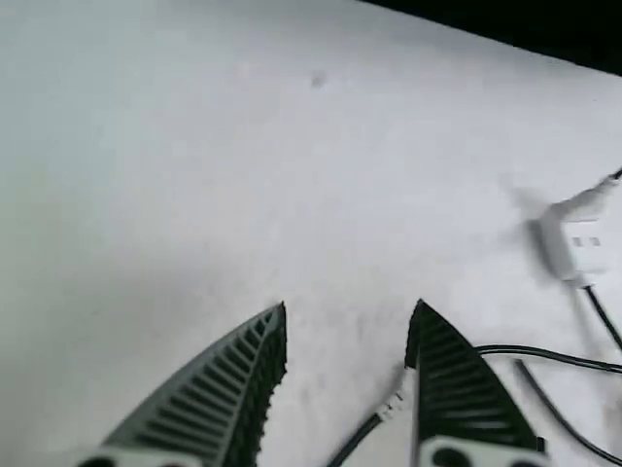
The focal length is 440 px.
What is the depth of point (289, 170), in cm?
30.4
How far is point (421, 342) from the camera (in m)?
0.107
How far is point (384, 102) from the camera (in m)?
0.341
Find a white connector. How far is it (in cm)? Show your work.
Location: (569, 224)
Opposite edges: (540, 224), (599, 232)
Size in pixels = √((599 - 540)² + (232 - 224)²) = 60 px
Real size ≈ 3.6 cm
Depth = focal length · real size / size in pixels = 440 · 3.6 / 60 = 26.4 cm
